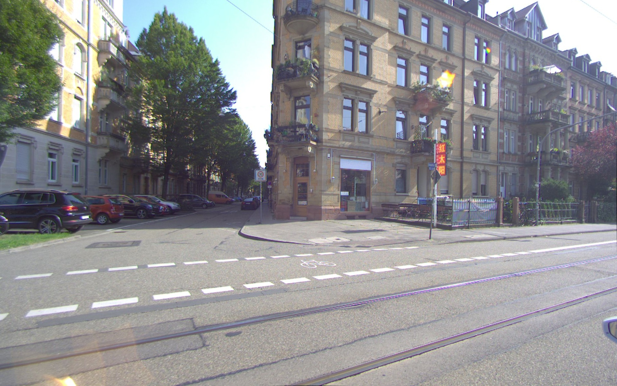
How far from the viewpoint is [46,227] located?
1163cm

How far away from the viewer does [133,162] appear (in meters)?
33.3

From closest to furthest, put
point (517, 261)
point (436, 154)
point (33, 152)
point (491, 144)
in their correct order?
point (517, 261), point (436, 154), point (33, 152), point (491, 144)

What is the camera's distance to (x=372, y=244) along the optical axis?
35.2 feet

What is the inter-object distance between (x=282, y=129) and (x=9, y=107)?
12.1 meters

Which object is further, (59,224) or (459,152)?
(459,152)

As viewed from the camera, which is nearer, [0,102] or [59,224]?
[0,102]

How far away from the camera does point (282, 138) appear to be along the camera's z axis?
65.0 feet

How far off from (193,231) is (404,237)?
8.62 meters

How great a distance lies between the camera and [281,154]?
20.0 metres

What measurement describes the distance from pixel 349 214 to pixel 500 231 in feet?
27.1

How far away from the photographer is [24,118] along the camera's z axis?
10.8 meters

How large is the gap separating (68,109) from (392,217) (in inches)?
932

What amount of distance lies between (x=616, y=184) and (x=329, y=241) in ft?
110

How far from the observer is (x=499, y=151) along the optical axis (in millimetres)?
28315

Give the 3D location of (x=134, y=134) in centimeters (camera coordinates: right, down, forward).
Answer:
(-1687, -554, 3021)

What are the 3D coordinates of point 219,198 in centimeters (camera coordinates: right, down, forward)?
(-1823, 65, 6305)

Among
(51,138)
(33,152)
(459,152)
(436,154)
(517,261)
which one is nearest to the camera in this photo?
(517,261)

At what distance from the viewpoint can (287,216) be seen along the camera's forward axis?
1960cm

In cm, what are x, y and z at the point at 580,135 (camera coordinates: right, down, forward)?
(2975, -637, 3493)

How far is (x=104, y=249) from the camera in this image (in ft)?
28.1

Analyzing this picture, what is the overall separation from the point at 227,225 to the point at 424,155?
50.0 feet

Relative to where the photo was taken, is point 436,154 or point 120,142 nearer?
point 436,154
